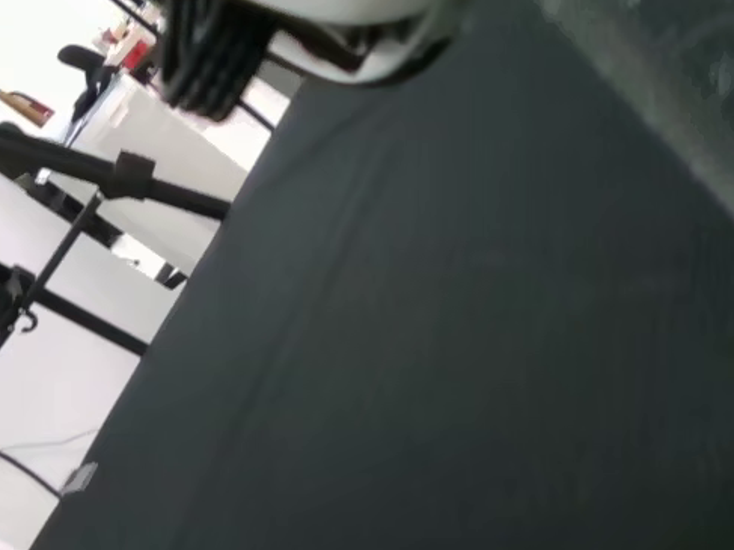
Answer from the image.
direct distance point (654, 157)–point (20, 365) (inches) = 83
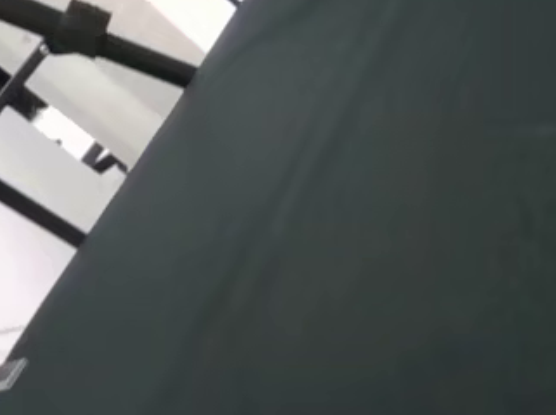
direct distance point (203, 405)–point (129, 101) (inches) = 104
